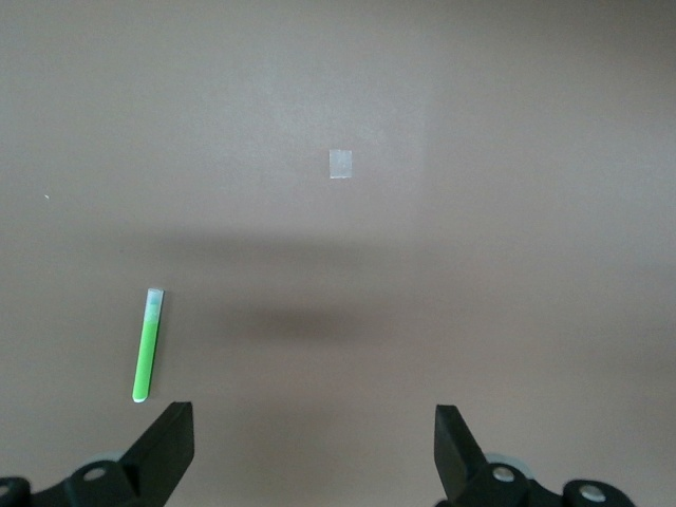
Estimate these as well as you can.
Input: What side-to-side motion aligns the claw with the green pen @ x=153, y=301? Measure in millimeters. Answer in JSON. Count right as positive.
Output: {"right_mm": -199}
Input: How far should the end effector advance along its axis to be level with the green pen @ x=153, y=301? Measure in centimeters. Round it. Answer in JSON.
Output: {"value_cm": 29}
